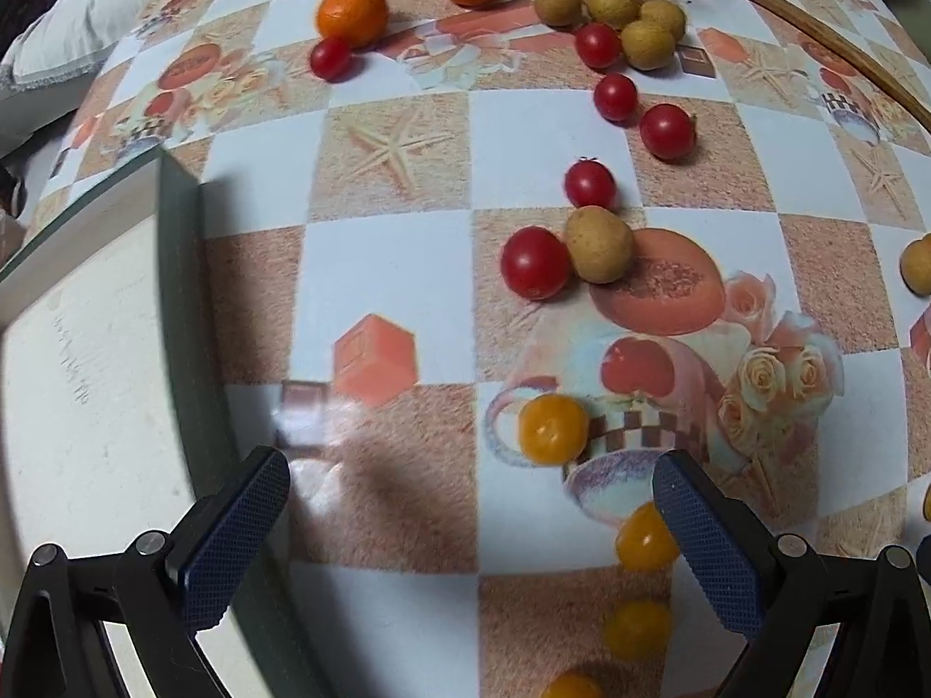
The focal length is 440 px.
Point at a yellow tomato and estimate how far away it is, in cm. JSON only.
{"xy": [553, 420], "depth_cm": 11.9}
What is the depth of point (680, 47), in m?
0.179
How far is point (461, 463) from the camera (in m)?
0.135
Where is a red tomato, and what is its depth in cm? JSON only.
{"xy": [533, 260], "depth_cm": 13.1}
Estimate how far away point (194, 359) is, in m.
0.133
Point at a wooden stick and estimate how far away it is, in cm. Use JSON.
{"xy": [777, 6], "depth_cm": 18.2}
